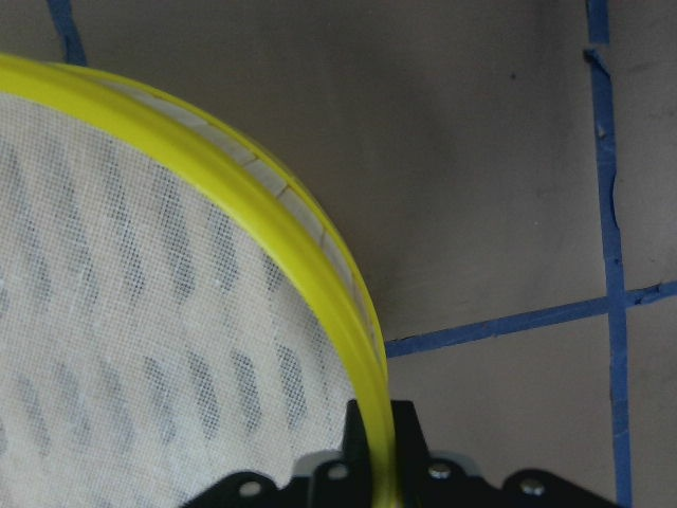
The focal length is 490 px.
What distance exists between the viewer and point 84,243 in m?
0.148

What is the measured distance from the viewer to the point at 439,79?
0.233m

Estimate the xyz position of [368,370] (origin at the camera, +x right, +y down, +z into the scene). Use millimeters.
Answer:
(7, 29, 123)

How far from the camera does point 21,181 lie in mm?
142

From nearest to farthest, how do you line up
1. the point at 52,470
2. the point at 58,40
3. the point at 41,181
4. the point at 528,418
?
the point at 41,181 → the point at 52,470 → the point at 58,40 → the point at 528,418

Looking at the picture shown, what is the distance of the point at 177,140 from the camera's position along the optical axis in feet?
0.364

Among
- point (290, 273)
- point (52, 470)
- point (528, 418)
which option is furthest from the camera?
point (528, 418)

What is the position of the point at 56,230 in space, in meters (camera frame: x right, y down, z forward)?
(-0.085, -0.007, 0.147)

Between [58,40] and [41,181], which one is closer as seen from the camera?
[41,181]

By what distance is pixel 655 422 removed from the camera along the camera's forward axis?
0.288 meters

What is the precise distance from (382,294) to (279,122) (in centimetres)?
10.1

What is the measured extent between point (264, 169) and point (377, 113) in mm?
123

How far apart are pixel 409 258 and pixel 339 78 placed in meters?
0.095

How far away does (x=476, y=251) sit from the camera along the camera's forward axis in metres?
0.255

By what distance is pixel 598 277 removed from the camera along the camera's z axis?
263mm

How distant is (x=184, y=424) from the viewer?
0.540 feet

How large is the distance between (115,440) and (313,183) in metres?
0.138

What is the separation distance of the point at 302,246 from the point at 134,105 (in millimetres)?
49

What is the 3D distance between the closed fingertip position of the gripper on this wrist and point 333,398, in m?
0.020

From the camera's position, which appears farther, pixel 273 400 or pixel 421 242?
pixel 421 242

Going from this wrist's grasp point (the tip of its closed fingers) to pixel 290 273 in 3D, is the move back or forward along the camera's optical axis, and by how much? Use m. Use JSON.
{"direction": "back", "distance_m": 0.044}

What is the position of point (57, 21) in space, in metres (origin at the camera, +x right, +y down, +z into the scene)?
(-0.126, -0.103, 0.217)

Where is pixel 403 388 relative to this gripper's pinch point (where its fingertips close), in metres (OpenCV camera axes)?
(0.023, 0.017, 0.112)

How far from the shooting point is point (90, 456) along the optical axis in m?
0.167

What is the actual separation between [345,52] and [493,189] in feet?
0.323

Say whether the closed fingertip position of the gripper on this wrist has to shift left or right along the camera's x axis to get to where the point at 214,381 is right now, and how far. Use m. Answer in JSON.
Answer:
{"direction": "left", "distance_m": 0.053}

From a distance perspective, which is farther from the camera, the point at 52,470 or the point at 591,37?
the point at 591,37
